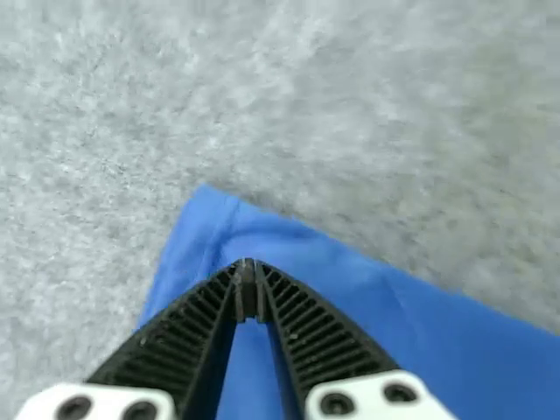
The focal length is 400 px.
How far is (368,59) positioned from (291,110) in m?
0.035

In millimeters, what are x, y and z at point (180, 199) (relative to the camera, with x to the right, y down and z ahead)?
(-36, -2, 159)

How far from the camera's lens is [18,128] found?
0.492ft

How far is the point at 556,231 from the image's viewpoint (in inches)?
6.94

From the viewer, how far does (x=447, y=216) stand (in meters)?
0.168

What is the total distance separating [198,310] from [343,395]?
45 mm

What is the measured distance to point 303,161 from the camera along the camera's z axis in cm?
15.8

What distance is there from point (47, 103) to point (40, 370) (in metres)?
0.114

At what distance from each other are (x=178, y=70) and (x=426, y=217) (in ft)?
0.379

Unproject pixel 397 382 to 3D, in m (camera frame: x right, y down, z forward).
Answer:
(0.024, 0.034, 0.076)

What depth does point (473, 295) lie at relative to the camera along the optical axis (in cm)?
18.1

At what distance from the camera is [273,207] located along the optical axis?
0.525 feet

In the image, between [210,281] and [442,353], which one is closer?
[210,281]

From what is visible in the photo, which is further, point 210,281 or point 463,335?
point 463,335

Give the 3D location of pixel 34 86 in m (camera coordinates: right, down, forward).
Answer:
(-0.087, -0.044, 0.147)

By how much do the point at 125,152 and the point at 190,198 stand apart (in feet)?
0.098

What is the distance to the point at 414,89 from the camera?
15.5cm

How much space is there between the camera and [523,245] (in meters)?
0.177

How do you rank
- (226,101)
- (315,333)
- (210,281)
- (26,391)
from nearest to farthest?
(315,333) → (210,281) → (226,101) → (26,391)

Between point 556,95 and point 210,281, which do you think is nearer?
point 210,281

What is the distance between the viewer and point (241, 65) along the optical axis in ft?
0.488

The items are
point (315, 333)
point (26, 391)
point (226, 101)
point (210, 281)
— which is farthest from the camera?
point (26, 391)

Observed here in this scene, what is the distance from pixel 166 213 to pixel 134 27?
6.9 cm
